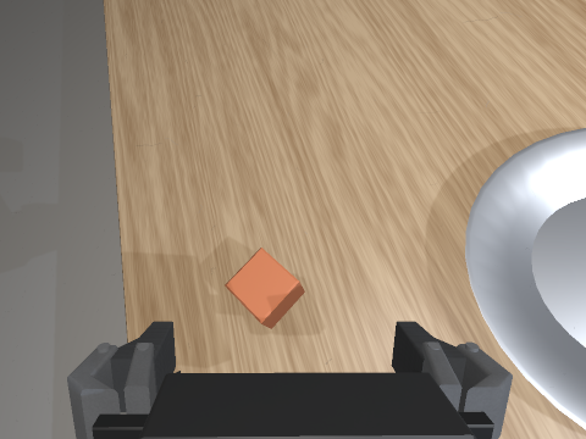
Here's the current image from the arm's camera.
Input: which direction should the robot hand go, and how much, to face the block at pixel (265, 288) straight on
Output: Left: 0.9 cm; up: 0.3 cm.
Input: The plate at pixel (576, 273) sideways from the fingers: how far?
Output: Right: 18.0 cm.
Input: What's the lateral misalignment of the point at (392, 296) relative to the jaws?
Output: Right: 7.6 cm.
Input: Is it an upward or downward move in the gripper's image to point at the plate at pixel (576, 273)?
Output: Up.
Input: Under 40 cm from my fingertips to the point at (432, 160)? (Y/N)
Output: Y.
